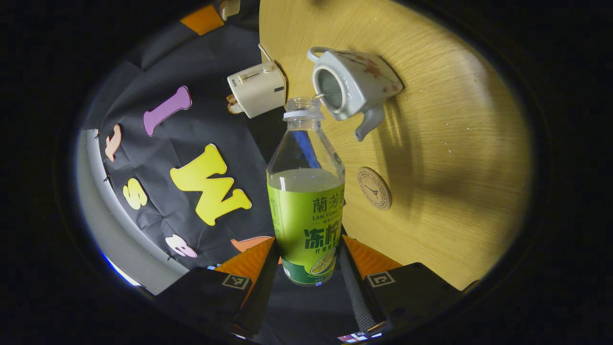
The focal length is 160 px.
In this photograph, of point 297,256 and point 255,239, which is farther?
point 255,239

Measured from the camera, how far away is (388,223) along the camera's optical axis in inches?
11.36

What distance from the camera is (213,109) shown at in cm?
52.4

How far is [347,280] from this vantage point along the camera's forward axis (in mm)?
79

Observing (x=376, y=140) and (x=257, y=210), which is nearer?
(x=376, y=140)

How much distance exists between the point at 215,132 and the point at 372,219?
67.7 cm

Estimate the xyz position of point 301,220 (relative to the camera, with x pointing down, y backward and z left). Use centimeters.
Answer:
(3.2, -9.4, 0.4)

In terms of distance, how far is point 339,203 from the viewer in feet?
0.332

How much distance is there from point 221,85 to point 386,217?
0.831 m

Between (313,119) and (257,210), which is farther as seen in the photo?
(257,210)

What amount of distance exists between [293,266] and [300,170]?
0.301 ft

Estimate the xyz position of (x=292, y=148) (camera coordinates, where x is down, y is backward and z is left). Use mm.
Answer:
(-20, -96, 9)

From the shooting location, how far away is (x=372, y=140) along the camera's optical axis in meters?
0.213

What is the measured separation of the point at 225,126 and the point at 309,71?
463 millimetres

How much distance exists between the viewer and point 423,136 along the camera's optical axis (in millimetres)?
119

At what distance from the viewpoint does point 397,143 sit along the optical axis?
0.163m

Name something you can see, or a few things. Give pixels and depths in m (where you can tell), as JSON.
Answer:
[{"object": "round coaster", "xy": [374, 187], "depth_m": 0.274}, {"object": "water bottle", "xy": [306, 201]}, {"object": "teapot", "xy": [352, 86]}]

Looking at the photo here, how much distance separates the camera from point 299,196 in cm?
9.0
